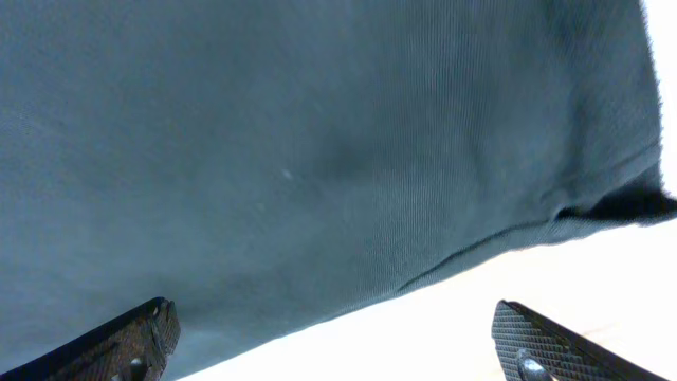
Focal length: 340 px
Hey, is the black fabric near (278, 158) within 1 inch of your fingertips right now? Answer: No
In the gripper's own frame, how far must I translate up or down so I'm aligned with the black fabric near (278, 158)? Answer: 1.0 inches up
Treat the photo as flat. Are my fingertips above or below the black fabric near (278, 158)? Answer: Below
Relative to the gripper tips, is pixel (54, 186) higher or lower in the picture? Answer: Higher
